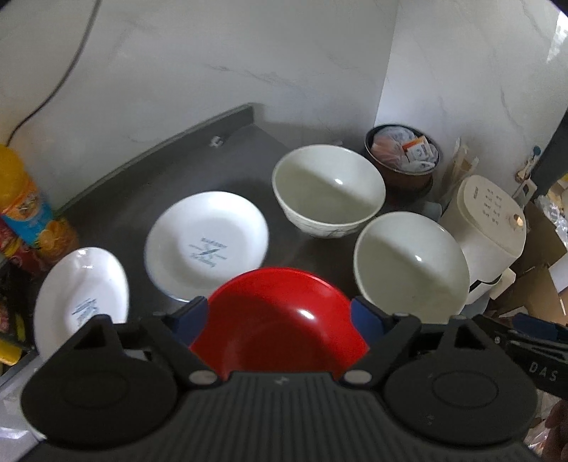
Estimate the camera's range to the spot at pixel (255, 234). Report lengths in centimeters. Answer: Around 37.0 cm
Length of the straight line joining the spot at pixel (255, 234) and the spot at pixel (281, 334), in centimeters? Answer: Around 14.5 cm
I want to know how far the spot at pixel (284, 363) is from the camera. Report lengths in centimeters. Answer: Around 27.5 cm
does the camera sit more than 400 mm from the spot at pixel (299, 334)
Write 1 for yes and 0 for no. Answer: 0
